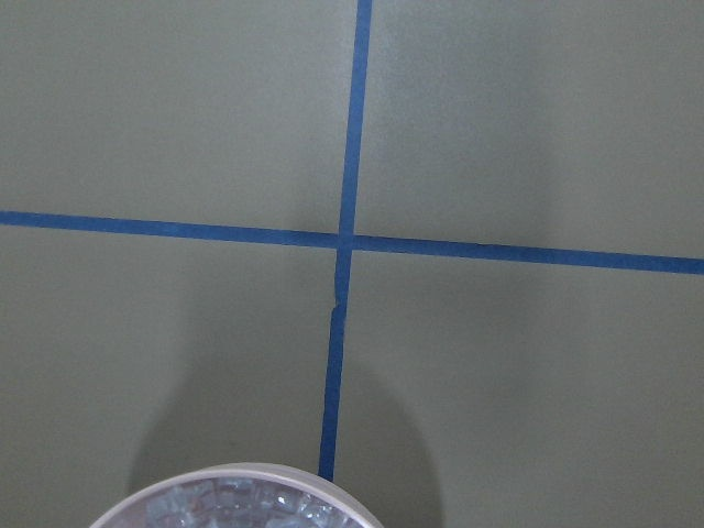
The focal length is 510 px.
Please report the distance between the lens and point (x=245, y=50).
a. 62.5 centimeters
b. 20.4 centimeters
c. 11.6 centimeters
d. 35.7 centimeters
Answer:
d. 35.7 centimeters
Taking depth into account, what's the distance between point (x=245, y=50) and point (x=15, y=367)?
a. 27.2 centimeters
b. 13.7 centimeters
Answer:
a. 27.2 centimeters
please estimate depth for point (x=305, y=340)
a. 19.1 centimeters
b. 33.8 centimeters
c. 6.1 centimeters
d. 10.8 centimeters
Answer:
b. 33.8 centimeters
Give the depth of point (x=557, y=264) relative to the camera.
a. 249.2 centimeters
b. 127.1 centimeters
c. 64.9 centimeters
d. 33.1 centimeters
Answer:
d. 33.1 centimeters
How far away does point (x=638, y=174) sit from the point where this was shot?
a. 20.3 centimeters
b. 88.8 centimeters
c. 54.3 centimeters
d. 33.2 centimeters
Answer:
d. 33.2 centimeters
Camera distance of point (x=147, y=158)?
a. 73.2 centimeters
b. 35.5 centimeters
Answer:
b. 35.5 centimeters
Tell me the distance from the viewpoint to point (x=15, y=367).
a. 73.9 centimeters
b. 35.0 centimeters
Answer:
b. 35.0 centimeters
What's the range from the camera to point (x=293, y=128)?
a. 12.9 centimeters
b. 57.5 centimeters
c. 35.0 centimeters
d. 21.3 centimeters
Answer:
c. 35.0 centimeters
